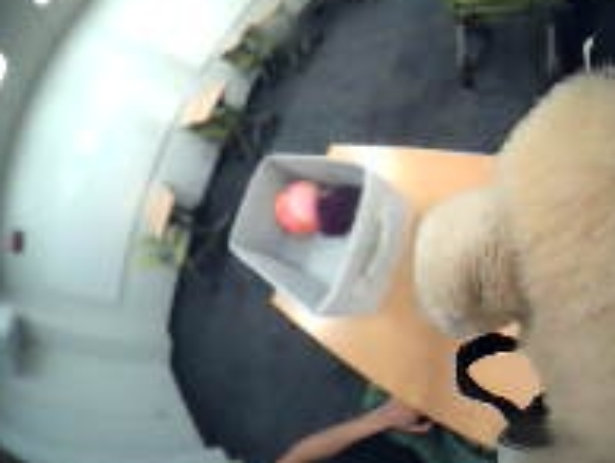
Prompt: How far back from the lens is pixel (99, 236)?
A) 1.16 metres
B) 2.19 metres
C) 0.62 metres
Response: B

Prompt: How far back from the lens is pixel (315, 236)?
A) 0.35 metres
B) 0.56 metres
Response: B

Prompt: How far back from the lens is pixel (492, 93)?
A) 0.95 metres
B) 0.52 metres
C) 1.72 metres
Response: A

Prompt: How far back from the lens is pixel (156, 350)?
A) 25.03 metres
B) 12.13 metres
C) 2.85 metres
D) 5.87 metres
Response: C

Prompt: How far back from the lens is pixel (264, 150)?
A) 1.08 metres
B) 2.23 metres
Response: B

Prompt: How far back from the lens is pixel (432, 99)?
A) 1.20 metres
B) 0.61 metres
C) 2.34 metres
Response: A

Prompt: How far apart are pixel (156, 350) and pixel (99, 236) in real space, point to point?
A) 2.62 metres
B) 1.66 metres
Response: B

Prompt: Is the camera more than 3.4 metres away from pixel (229, 372)?
A) No
B) Yes
Response: A

